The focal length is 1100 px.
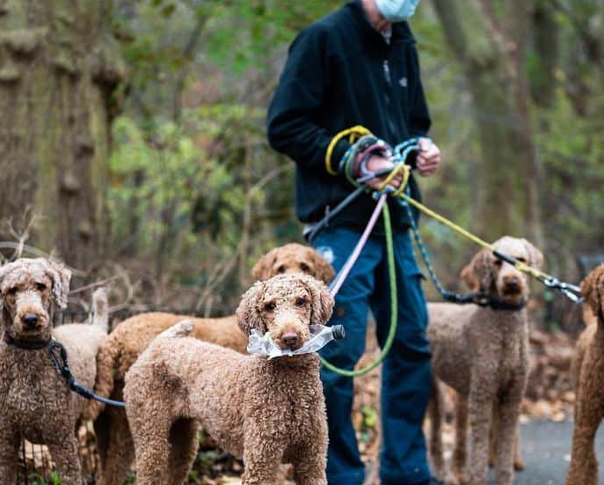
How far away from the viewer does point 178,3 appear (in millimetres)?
14569

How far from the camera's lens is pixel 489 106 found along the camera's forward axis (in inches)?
560

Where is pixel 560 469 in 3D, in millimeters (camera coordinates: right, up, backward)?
(1657, -1453, -6995)

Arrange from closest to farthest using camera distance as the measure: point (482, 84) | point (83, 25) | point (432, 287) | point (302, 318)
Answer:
point (302, 318)
point (83, 25)
point (432, 287)
point (482, 84)

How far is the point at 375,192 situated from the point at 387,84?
0.69 meters

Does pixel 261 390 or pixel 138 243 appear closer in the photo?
pixel 261 390

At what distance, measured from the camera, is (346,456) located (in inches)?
217

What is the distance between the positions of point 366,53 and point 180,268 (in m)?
5.12

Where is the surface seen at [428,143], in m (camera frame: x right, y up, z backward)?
(0.66, 0.51, -5.74)

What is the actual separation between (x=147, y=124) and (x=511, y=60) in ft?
16.6

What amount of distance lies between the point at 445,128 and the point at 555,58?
567cm

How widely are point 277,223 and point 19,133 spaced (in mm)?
4231

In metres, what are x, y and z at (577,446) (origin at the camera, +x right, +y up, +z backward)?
(1.35, -1.00, -5.36)

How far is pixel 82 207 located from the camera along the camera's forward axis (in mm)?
7765

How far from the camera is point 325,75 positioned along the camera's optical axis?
5.77 meters

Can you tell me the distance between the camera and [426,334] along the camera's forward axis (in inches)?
249

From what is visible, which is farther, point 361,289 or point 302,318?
point 361,289

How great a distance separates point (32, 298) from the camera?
451 cm

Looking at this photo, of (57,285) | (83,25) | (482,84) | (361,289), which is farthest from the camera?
(482,84)

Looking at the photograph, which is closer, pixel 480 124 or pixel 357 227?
pixel 357 227

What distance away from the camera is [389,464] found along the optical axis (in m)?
5.88

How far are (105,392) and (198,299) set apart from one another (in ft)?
10.6

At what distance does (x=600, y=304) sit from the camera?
522cm
